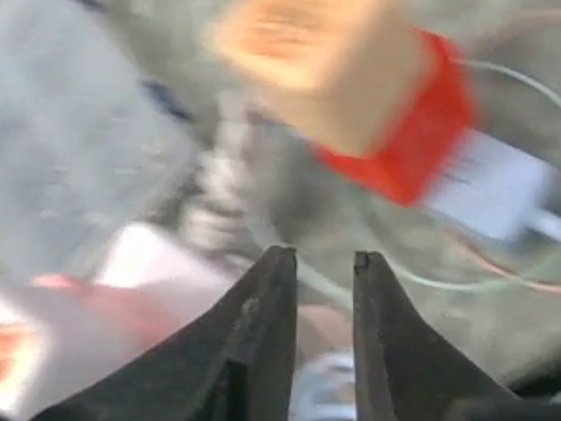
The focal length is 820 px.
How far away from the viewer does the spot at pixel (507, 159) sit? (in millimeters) roughly 373 mm
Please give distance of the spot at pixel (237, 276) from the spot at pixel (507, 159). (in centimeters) roughly 16.0 cm
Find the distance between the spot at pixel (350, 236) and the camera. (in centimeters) roughly 43.9 cm
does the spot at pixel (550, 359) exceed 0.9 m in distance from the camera no
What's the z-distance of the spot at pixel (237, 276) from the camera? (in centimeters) roughly 44.8 cm
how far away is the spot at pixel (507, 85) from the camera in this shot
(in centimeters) roughly 41.3 cm
